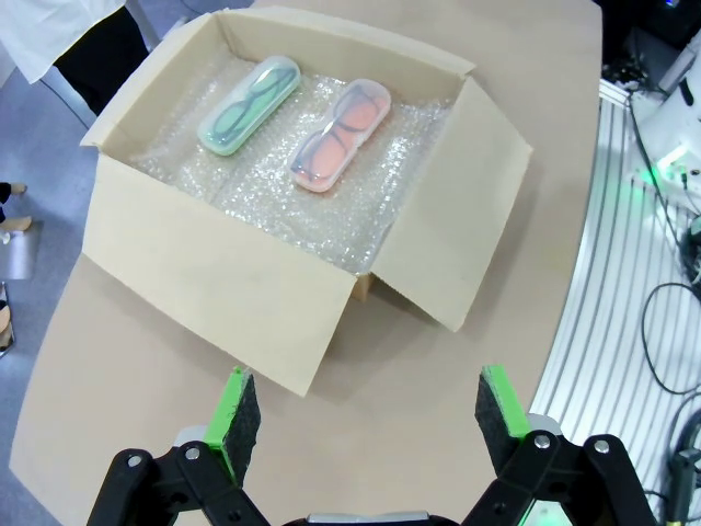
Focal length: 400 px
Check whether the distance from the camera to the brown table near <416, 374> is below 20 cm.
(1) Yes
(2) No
2
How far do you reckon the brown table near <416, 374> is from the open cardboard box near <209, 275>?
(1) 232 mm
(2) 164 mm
1
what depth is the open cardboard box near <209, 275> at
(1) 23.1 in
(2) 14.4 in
2
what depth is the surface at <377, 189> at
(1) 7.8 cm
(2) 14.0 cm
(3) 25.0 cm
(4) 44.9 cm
4
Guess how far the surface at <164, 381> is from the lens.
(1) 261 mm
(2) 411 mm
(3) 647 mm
2
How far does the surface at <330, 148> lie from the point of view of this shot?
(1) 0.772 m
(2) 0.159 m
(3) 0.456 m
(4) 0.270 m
3
